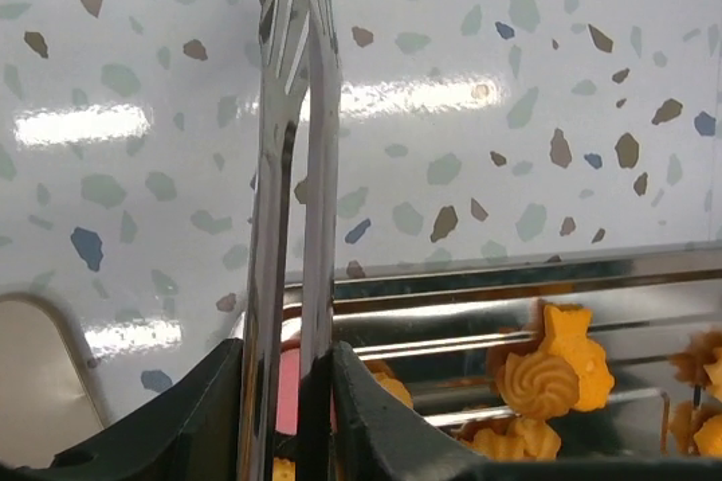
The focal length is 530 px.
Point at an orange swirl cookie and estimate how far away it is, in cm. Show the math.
Location: (540, 386)
Edges: (538, 352), (538, 418)
Size in the image = 418 - 352 = 66 px
Physical size ~ 3.6 cm
Depth = focal length * physical size / size in the image = 530 * 3.6 / 66 = 28.9 cm
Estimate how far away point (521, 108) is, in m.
0.267
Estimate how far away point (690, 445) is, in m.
0.324
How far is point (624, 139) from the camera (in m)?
0.280
